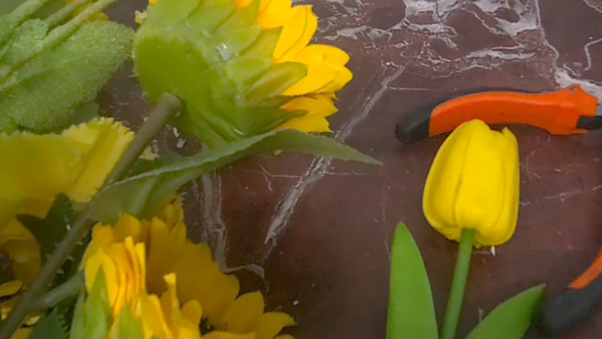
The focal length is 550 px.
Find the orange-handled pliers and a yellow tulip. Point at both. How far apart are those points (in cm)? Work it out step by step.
Orange-handled pliers: at (568, 112), depth ≈ 24.9 cm
Yellow tulip: at (476, 176), depth ≈ 20.7 cm
Offset in the image plane ≈ 5.5 cm
Depth offset = 24.9 - 20.7 = 4.2 cm
Distance = √(offset in the image plane² + depth offset²) = √(5.5² + 4.2²) = 6.9 cm
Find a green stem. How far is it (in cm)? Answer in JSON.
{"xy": [465, 241], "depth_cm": 20.3}
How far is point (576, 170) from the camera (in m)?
0.248
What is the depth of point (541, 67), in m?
0.294
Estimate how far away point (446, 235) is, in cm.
21.2
